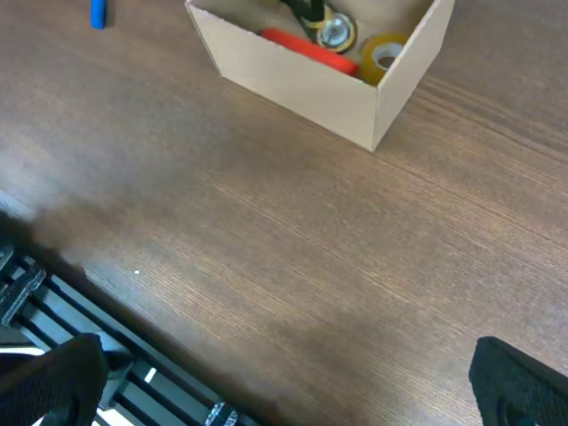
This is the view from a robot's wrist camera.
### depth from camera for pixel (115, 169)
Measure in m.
0.421 meters

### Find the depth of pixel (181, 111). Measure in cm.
42.6 centimeters

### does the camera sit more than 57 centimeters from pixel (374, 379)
No

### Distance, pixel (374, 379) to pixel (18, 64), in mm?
563 millimeters

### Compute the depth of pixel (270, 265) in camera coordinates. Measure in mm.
357 millimeters

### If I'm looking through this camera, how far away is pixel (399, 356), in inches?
12.4 inches

